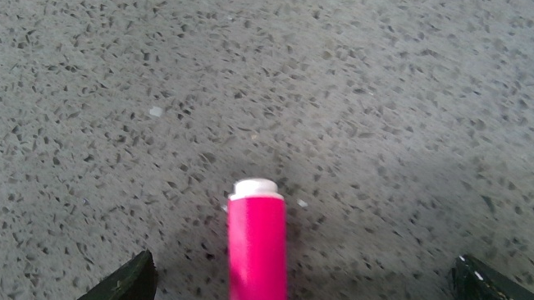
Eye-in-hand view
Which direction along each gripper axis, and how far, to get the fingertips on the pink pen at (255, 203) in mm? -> Left: 11 mm, up: 23 mm and back: 5 mm.
